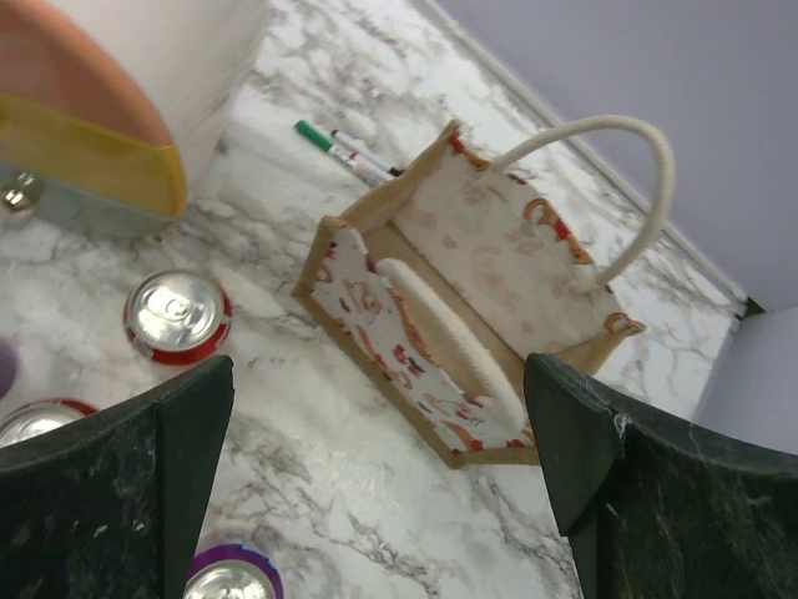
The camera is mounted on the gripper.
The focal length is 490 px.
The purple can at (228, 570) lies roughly 203 millimetres from the fingertips.
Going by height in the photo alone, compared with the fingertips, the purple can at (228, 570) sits lower.
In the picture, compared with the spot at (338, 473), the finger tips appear higher.
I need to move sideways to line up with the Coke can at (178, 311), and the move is 128 millimetres to the left.
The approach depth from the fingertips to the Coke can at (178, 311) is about 107 millimetres.
